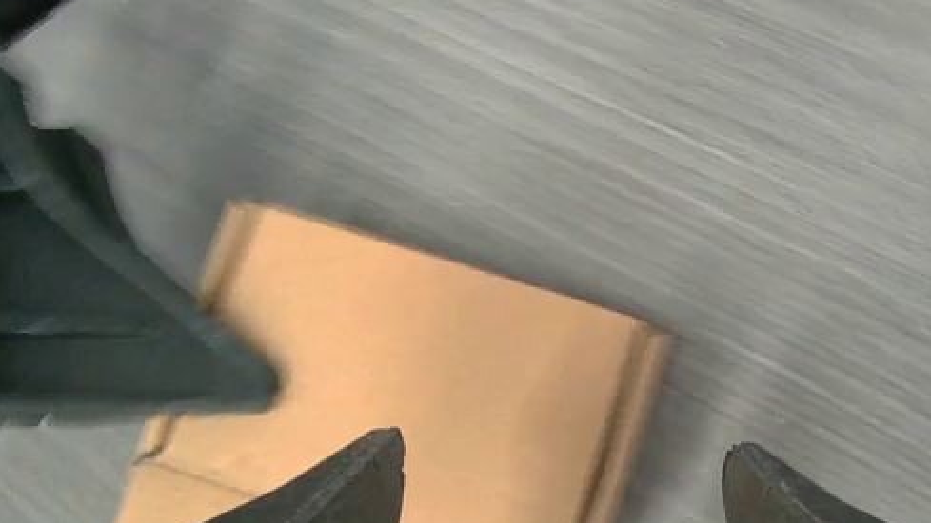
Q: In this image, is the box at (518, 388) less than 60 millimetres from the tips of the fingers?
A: No.
